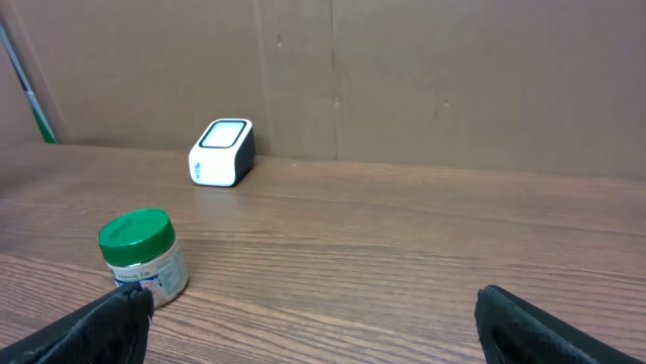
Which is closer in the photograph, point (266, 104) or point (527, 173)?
point (527, 173)

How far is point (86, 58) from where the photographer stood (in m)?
0.75

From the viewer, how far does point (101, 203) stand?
549mm

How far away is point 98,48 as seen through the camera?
72.6 centimetres

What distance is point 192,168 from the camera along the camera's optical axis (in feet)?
1.88

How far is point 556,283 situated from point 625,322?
0.06 meters

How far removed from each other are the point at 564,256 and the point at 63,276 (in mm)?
585

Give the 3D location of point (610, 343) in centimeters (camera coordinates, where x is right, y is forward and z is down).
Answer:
(24.2, 27.2, 13.6)

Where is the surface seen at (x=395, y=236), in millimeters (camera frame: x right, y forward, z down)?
(96, 419, 71)

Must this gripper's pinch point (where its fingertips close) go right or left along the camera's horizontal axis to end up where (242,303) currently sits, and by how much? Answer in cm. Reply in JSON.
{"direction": "left", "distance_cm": 7.9}

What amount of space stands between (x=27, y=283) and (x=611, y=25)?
81.3 centimetres

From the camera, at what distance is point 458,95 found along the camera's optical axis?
54.0 cm

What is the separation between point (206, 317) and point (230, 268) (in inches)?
2.82

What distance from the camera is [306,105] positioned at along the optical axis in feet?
2.06

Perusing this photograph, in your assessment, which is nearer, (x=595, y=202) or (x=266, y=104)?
(x=595, y=202)

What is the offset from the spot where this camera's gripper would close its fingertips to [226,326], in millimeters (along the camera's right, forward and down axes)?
(-89, 216, 103)

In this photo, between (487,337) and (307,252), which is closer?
(487,337)

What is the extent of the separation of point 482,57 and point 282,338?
48.8 centimetres

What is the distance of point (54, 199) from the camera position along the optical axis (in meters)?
0.57

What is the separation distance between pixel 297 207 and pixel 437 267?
0.22 meters

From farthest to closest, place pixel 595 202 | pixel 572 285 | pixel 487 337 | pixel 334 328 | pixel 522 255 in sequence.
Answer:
pixel 595 202
pixel 522 255
pixel 572 285
pixel 334 328
pixel 487 337

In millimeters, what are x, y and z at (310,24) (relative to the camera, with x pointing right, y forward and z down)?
(-17, 562, -268)

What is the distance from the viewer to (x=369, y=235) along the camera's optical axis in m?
0.42

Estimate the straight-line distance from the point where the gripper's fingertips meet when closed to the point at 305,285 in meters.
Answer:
0.27

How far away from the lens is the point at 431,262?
1.222ft

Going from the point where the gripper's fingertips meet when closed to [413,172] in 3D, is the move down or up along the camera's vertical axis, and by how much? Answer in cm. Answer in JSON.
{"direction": "up", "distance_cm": 5.0}

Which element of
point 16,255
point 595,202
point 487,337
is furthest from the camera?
point 595,202
